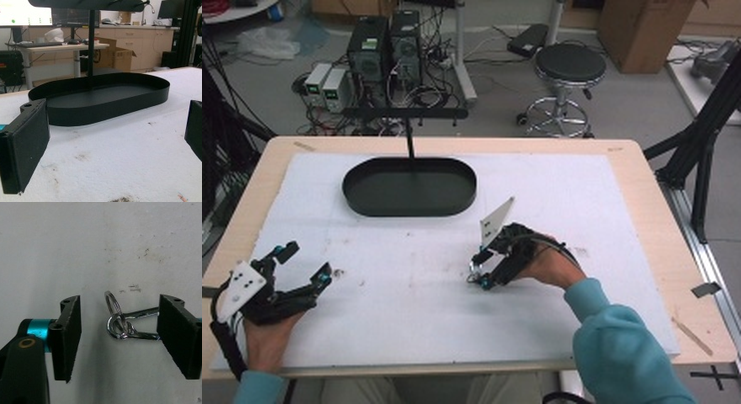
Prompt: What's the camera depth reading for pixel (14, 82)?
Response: 2.47 metres.

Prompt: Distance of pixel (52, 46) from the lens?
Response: 1.54 metres.

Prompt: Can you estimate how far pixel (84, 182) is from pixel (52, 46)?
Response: 1.52 metres.

